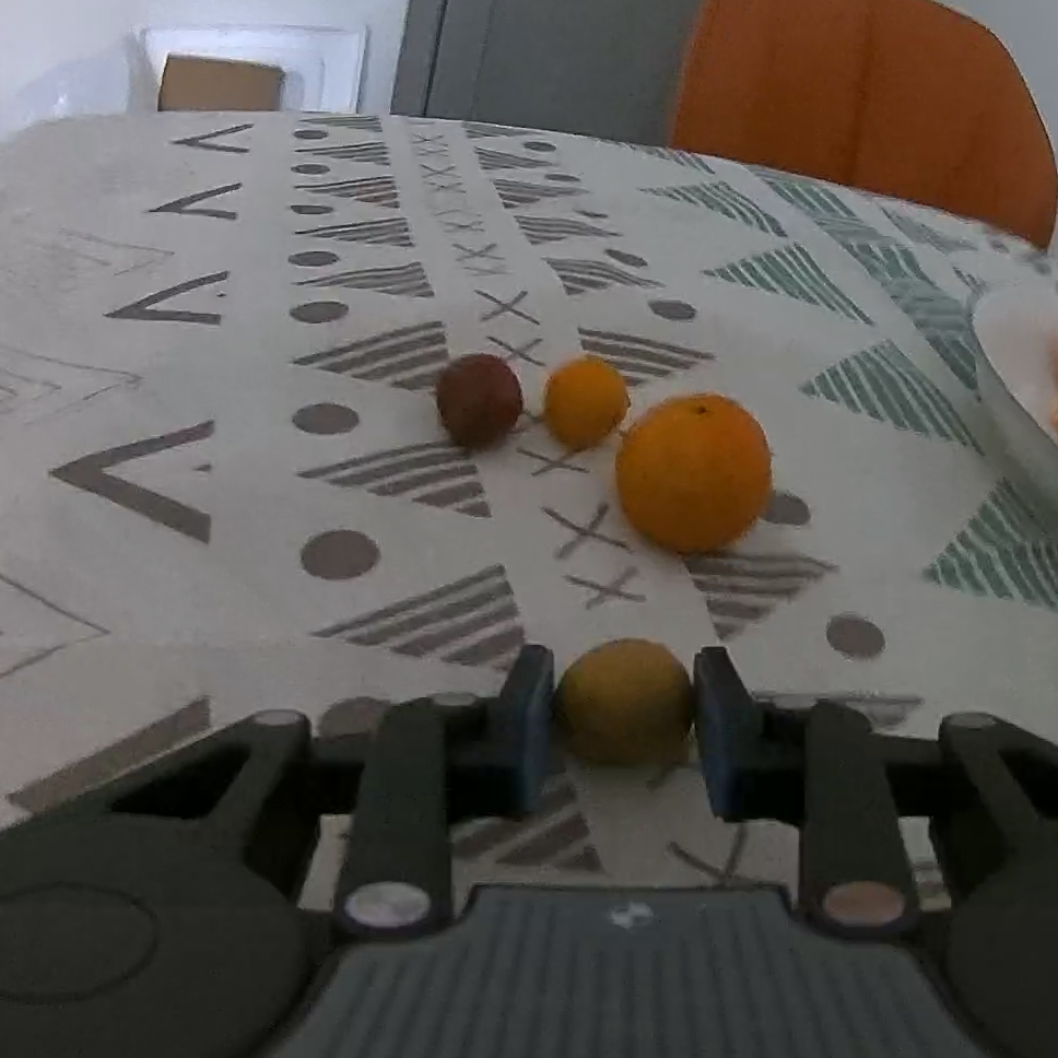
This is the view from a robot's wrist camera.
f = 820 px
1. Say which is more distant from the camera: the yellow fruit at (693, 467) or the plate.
Farther: the plate
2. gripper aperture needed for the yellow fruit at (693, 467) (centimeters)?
That'd be about 3.9 cm.
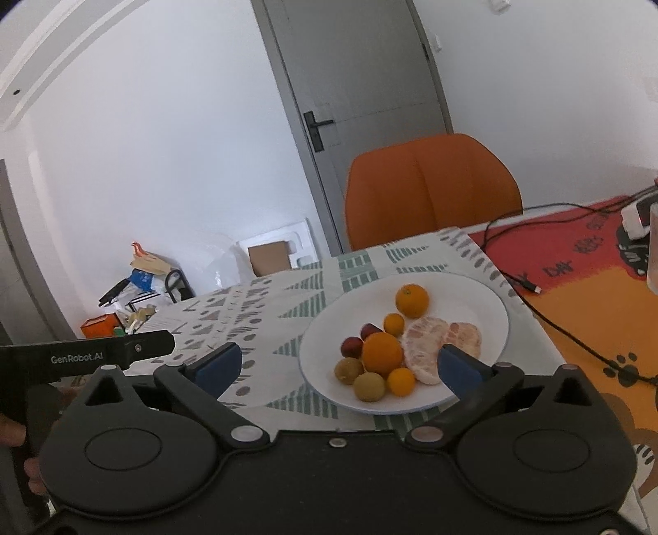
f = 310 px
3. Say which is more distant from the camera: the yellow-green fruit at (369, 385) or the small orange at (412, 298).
Farther: the small orange
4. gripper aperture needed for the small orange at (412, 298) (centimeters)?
That'd be about 3.8 cm.
